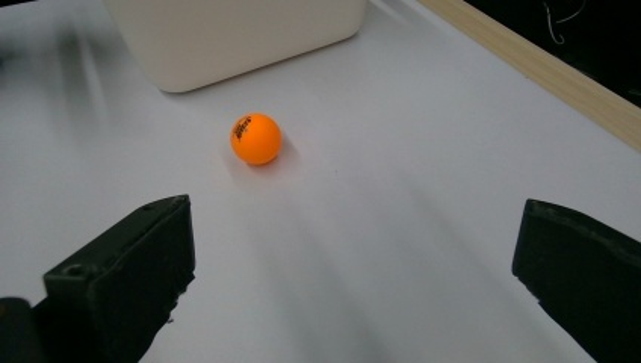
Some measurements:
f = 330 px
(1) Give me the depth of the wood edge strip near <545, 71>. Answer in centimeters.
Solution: Roughly 36.3cm from the viewpoint.
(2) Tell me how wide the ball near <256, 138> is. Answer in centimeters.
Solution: Around 3.9cm, I'd say.
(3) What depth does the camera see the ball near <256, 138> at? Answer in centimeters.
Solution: About 24.8cm.
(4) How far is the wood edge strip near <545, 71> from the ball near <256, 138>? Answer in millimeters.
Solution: I'd say 332mm.
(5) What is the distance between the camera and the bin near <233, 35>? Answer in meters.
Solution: It's about 0.295m away.
